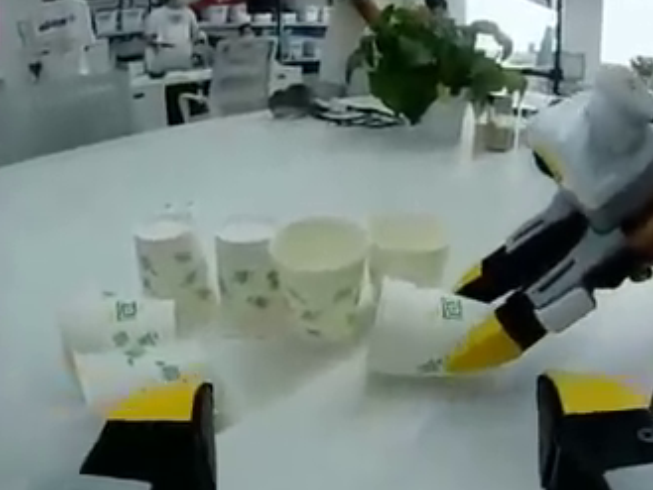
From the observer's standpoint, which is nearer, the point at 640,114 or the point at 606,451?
the point at 606,451

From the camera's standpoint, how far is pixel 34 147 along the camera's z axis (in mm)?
883

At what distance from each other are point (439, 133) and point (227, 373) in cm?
75.1

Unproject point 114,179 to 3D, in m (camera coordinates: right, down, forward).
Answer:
(-0.403, -0.110, 0.715)

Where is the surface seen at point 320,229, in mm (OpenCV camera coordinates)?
(-5, -12, 327)

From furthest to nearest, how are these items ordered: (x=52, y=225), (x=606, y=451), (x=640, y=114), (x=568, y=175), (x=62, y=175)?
1. (x=62, y=175)
2. (x=52, y=225)
3. (x=568, y=175)
4. (x=640, y=114)
5. (x=606, y=451)

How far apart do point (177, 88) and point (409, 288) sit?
3002mm

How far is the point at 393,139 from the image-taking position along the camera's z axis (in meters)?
0.92

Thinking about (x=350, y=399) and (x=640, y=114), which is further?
(x=350, y=399)

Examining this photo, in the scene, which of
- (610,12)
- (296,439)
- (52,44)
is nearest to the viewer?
(296,439)

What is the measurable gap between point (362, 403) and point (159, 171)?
2.083 feet

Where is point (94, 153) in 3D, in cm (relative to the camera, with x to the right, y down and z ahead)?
(-57.7, -20.2, 90.5)

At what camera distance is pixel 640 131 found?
6.62 inches

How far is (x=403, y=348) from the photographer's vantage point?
261mm

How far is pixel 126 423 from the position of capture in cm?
8.7

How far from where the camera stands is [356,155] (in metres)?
0.81

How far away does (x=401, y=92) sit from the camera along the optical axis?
2.737 feet

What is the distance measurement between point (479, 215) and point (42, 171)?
89.7 centimetres

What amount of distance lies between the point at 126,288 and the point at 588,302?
40.8 cm

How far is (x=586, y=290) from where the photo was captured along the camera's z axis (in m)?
0.20

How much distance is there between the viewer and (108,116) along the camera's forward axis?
999mm

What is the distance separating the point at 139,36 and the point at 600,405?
5.68 metres

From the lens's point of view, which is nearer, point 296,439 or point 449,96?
point 296,439
